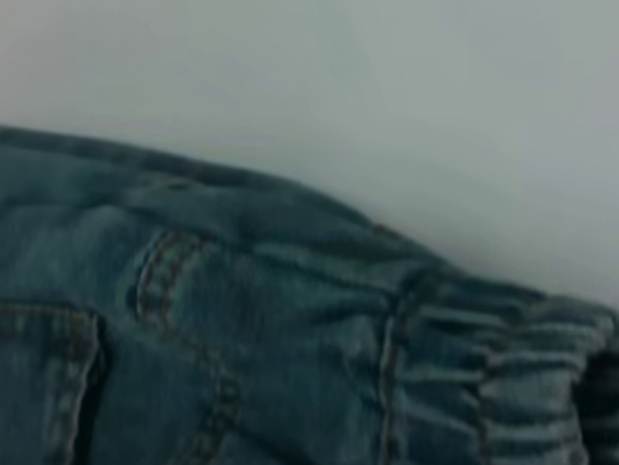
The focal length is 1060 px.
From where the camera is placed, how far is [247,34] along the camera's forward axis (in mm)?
331

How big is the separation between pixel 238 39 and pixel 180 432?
0.435ft

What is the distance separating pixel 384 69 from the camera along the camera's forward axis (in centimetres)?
31.0

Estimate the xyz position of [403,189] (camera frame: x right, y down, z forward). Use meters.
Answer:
(0.026, -0.012, 0.293)

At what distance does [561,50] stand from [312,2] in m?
0.079

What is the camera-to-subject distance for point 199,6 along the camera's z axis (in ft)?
1.119

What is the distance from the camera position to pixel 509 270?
274mm

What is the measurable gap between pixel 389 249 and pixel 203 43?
0.393 feet

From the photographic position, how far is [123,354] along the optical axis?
266 millimetres

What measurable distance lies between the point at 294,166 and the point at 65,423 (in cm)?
9.5

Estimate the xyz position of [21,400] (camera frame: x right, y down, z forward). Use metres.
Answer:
(-0.073, 0.042, 0.273)

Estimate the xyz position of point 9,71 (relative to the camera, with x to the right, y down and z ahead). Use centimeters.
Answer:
(-10.0, -5.4, 35.5)

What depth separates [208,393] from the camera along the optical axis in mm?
253

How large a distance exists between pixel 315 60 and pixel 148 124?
0.183 feet

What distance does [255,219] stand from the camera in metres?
0.263

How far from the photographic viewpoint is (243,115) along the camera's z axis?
1.046 ft

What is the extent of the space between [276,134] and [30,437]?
109mm

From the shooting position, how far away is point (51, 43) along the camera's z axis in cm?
35.4

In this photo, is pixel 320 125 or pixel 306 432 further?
pixel 320 125
